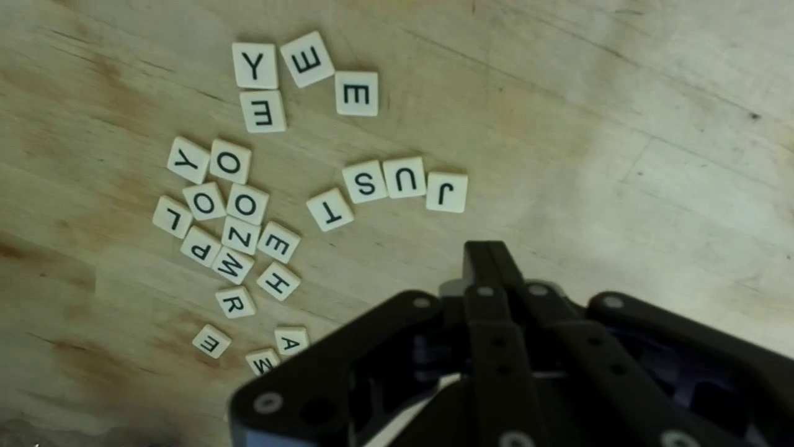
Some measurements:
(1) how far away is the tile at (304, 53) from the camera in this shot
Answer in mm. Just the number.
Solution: 195
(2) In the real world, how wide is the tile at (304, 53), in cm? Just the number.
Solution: 1.9
